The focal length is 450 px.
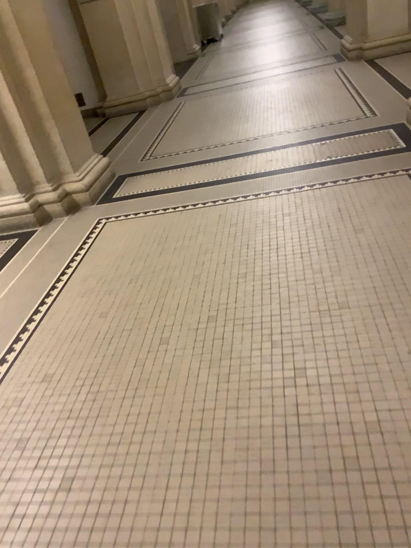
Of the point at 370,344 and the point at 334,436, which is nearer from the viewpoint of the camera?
the point at 334,436

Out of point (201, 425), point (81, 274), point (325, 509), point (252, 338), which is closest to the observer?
point (325, 509)

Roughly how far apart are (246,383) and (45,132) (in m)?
2.87

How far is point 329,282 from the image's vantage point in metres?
2.22

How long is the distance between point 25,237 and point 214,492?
9.45ft

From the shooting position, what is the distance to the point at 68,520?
1.45 m

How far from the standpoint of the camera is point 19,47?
3.35 m

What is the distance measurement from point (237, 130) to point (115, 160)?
137 centimetres

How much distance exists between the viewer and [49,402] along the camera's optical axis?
76.3 inches

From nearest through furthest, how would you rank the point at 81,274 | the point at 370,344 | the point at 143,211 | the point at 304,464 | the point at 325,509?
the point at 325,509 < the point at 304,464 < the point at 370,344 < the point at 81,274 < the point at 143,211

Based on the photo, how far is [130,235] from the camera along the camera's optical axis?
3229 millimetres

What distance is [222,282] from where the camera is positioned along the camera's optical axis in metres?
2.44

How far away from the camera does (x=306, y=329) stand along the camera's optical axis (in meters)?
1.97

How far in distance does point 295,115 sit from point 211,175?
63.3 inches

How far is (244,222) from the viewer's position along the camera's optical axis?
3010mm

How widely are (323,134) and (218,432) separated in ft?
10.9

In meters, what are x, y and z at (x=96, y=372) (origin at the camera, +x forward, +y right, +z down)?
(2.04, -0.49, 0.47)

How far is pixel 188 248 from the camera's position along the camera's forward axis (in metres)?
2.87

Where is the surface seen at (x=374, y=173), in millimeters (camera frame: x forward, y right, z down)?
(3195, 1208, -672)

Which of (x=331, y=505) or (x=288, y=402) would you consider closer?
(x=331, y=505)

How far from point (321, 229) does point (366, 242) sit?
0.32 m

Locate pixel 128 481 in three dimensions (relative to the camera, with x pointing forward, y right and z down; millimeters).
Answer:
(1521, -257, 722)

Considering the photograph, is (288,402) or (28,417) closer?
(288,402)
